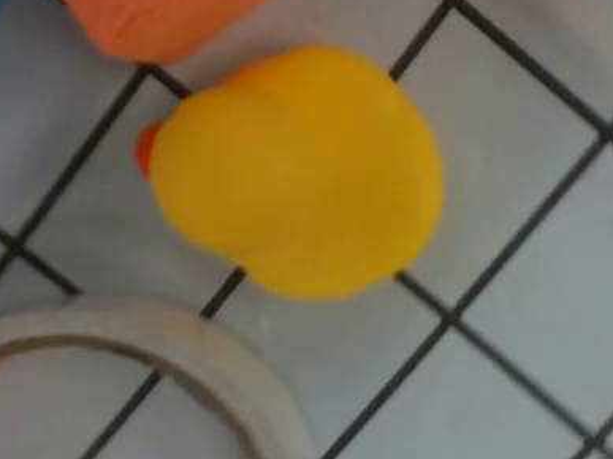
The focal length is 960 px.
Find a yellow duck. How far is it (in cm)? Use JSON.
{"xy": [295, 170], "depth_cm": 15.8}
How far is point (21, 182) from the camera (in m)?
0.201
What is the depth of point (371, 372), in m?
0.199
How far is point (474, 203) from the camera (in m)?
0.191
